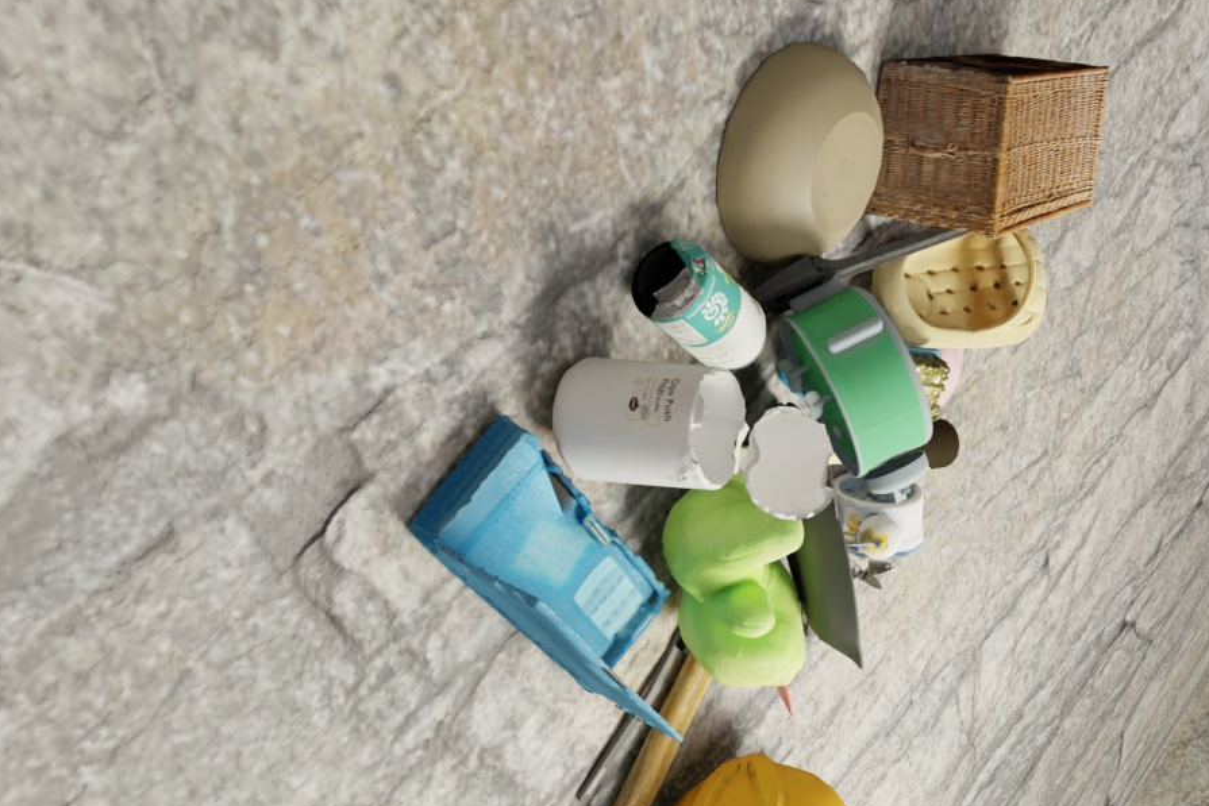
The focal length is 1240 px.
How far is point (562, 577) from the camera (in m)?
0.724
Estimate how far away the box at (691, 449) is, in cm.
76.5
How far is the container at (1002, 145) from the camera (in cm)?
95.7
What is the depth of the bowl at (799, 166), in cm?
84.0
